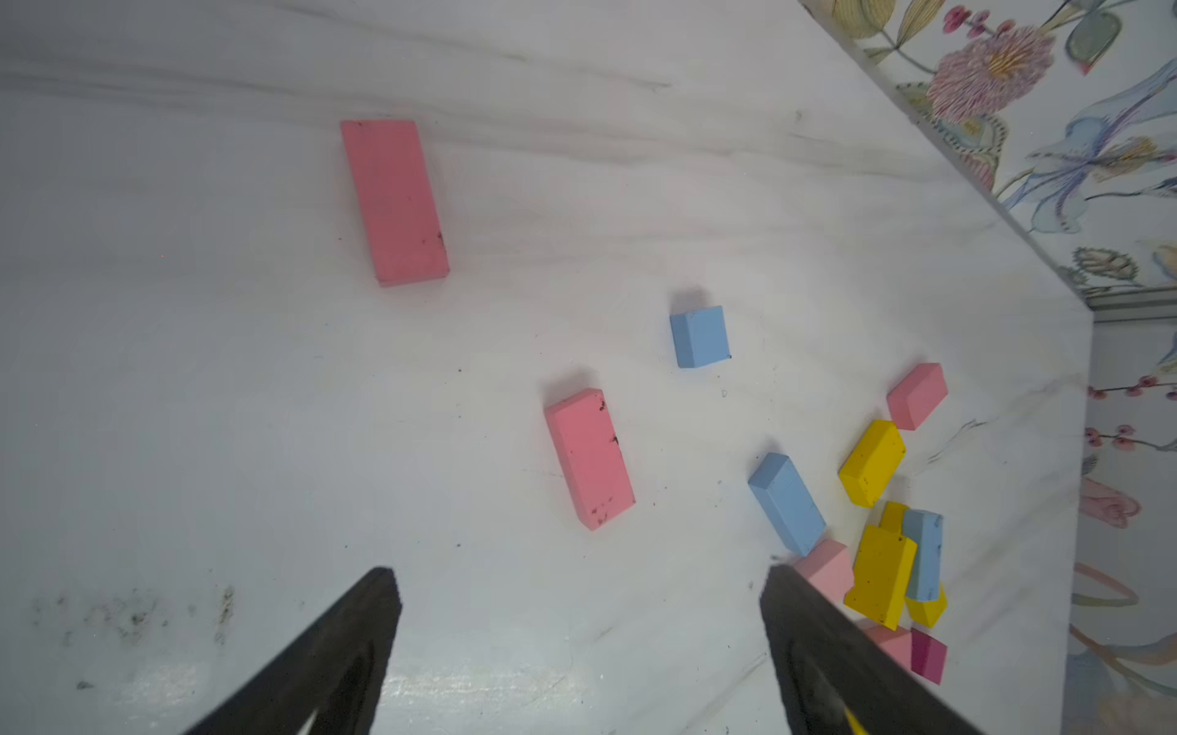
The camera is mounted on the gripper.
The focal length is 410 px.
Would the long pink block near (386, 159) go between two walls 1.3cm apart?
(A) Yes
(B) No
(B) No
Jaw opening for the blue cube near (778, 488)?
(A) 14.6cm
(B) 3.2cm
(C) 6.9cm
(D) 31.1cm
(B) 3.2cm
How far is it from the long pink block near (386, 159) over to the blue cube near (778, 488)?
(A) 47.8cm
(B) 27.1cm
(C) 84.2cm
(B) 27.1cm
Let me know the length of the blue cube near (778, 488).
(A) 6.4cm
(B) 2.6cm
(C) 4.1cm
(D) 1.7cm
(A) 6.4cm
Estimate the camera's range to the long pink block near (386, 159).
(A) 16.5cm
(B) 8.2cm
(A) 16.5cm
